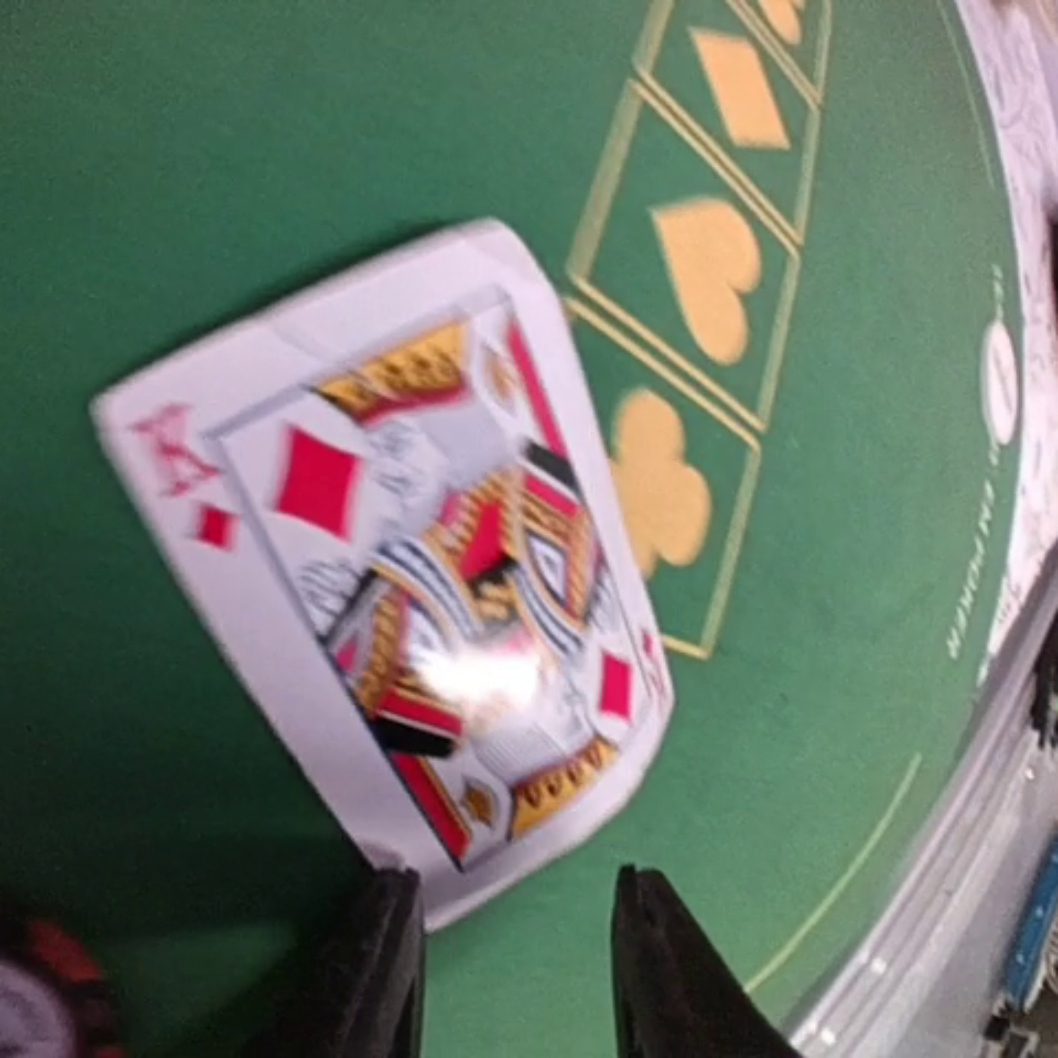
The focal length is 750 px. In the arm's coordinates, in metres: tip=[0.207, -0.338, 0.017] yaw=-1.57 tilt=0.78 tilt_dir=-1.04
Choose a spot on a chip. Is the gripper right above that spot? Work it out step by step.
Chip: at (16, 986)
Where the gripper would land: (484, 878)
Gap right in the image ≈ -0.065 m
Gap up in the image ≈ 0.002 m
Image right, in the arm's axes = (cos(yaw), sin(yaw)) = (cos(-1.57), sin(-1.57)) = (0.001, -1.000)
Image up, in the arm's axes = (-sin(yaw), cos(yaw)) = (1.000, 0.001)
Move = gap right × image right + gap up × image up = -0.065 × (0.001, -1.000) + 0.002 × (1.000, 0.001) = (0.002, 0.065) m
New position = tip + move = (0.207, -0.338) + (0.002, 0.065) = (0.209, -0.273) m
Length of the move = √(0.002² + 0.065²) = 0.065 m
Lined up (within 0.02 m)? 0.065 ≥ 0.02, so no
